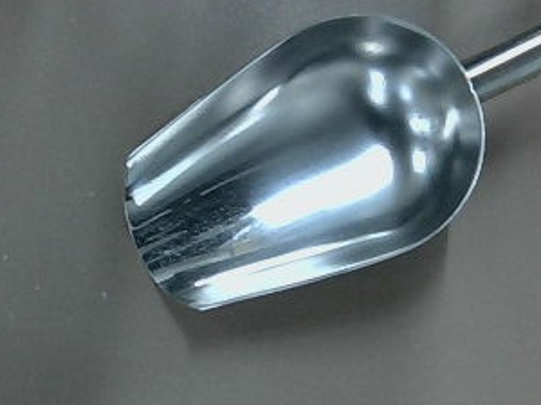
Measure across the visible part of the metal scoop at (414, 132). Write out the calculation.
Physical size ~ 8.8 cm
Opposite edges: (376, 17), (446, 227)
Size in the image = sqrt((446 - 376)**2 + (227 - 17)**2) = 221 px
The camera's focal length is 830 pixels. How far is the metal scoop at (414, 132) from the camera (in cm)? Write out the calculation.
Distance = focal length * physical size / size in the image = 830 * 8.8 / 221 = 33.0 cm
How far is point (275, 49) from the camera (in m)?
0.335
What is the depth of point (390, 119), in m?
0.346
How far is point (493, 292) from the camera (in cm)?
36.3
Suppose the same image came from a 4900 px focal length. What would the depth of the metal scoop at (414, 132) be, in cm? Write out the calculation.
Distance = focal length * physical size / size in the image = 4900 * 8.8 / 221 = 195.1 cm
